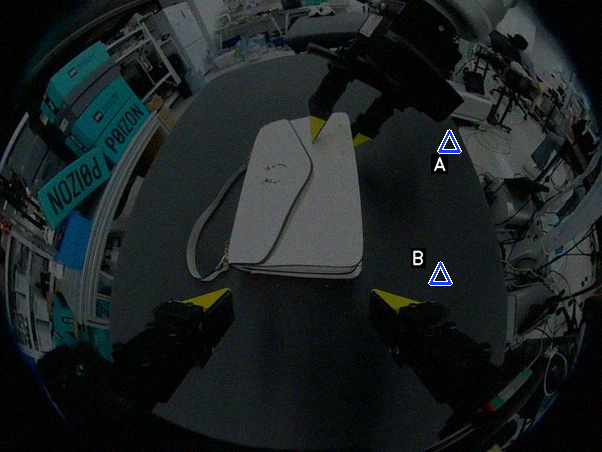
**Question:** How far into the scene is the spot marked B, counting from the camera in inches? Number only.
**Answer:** 7.2

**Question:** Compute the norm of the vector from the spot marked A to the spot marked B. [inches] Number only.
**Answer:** 9.0

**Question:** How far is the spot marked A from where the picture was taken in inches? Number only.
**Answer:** 9.8

